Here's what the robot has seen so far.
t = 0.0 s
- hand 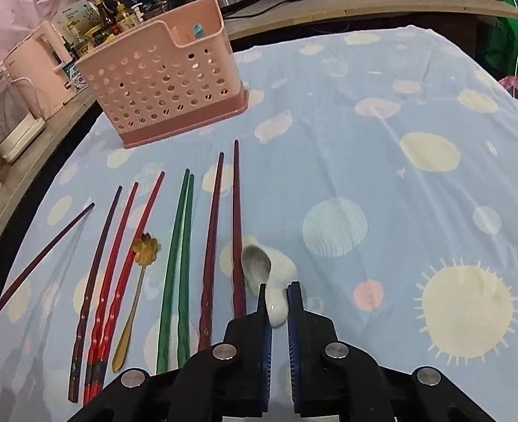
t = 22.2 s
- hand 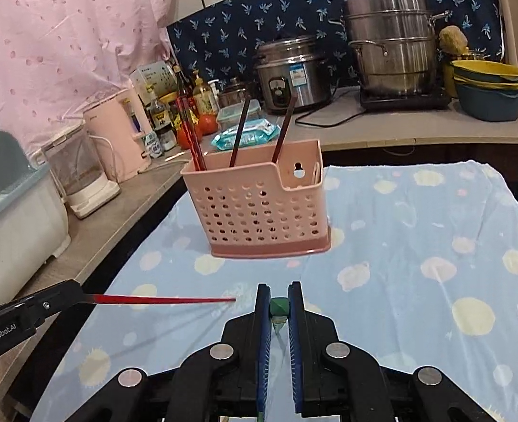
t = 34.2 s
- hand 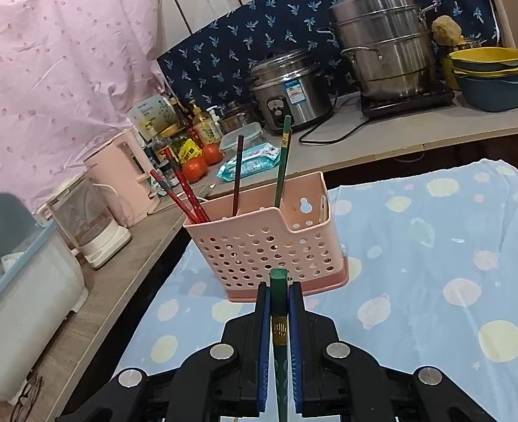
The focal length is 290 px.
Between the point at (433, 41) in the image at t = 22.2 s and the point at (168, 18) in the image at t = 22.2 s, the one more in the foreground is the point at (433, 41) in the image at t = 22.2 s.
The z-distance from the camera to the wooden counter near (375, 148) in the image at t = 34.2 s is 64.8 cm.
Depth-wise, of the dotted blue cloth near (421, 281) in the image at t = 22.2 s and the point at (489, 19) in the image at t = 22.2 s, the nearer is the dotted blue cloth near (421, 281) in the image at t = 22.2 s.
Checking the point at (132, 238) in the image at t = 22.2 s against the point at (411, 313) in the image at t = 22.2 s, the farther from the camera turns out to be the point at (132, 238) in the image at t = 22.2 s.
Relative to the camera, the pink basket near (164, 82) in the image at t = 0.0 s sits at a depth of 31.5 cm.
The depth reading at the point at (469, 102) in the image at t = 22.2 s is 62.3 cm.
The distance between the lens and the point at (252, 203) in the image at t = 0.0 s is 24.5 cm.
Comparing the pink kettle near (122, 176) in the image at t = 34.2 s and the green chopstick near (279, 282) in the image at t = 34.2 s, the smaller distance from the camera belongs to the green chopstick.
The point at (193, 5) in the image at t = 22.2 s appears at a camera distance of 118.7 cm.
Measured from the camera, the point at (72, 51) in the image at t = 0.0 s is 83.7 cm away.
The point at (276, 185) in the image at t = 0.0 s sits 24.9 cm from the camera.
